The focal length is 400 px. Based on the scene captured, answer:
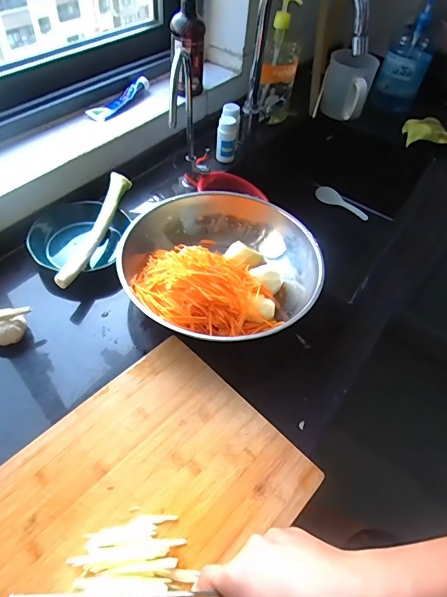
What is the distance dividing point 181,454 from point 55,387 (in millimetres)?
204

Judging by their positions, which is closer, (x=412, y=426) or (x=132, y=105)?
(x=132, y=105)

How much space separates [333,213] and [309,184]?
112 millimetres

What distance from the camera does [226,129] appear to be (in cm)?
85.1

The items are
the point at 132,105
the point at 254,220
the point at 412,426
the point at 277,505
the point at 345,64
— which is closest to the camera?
the point at 277,505

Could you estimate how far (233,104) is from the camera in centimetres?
87.2

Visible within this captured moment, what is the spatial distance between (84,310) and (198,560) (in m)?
0.40

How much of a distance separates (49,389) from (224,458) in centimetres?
25.5

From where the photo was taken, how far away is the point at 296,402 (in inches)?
21.74

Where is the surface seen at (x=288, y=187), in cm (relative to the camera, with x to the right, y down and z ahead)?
(18.7, -32.0, 115.5)

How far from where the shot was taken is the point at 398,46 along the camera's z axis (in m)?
1.06

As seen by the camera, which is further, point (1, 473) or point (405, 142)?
point (405, 142)

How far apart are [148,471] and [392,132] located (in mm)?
1025

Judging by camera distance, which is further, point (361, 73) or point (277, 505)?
point (361, 73)

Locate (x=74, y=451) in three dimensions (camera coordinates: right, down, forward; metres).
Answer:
(-0.173, 0.178, 0.465)

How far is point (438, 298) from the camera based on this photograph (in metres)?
1.27

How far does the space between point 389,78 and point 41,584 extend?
1.31 m

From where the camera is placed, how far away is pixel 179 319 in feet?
1.83

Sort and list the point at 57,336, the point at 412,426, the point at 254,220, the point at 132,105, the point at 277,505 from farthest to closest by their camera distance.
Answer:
the point at 412,426
the point at 132,105
the point at 254,220
the point at 57,336
the point at 277,505

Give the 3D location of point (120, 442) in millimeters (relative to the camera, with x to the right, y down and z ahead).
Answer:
(-123, 171, 475)

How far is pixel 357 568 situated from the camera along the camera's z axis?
27.8cm

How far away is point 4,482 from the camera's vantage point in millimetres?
438

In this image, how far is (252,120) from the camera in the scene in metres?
0.93
